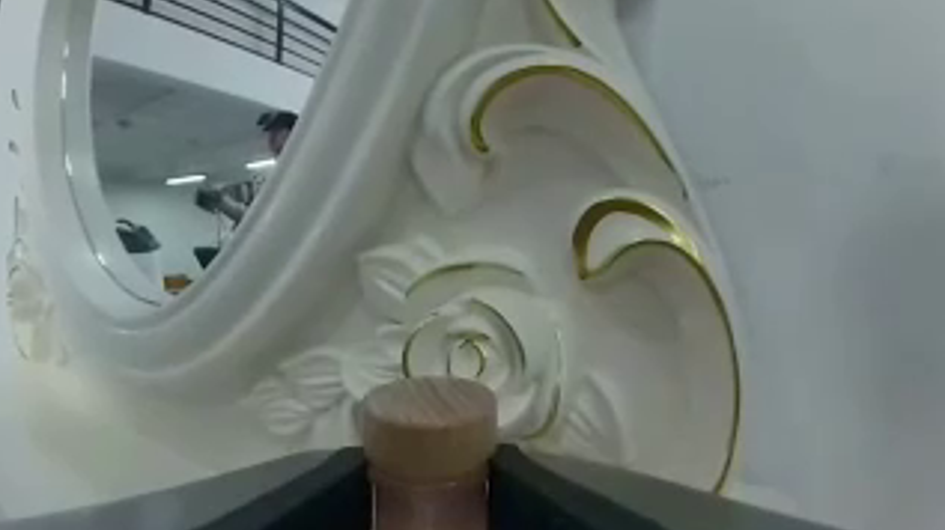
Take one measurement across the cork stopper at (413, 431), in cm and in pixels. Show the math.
Physical size ≈ 3.1 cm
Opposite edges: (359, 431), (496, 431)
Size in the image = 496 − 359 = 137 px
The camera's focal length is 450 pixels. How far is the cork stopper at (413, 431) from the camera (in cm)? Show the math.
Depth = focal length × physical size ÷ size in the image = 450 × 3.1 ÷ 137 = 10.2 cm
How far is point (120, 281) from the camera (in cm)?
32.1
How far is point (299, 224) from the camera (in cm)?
18.0
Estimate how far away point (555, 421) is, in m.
0.132
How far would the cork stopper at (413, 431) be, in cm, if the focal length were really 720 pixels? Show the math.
Depth = focal length × physical size ÷ size in the image = 720 × 3.1 ÷ 137 = 16.3 cm
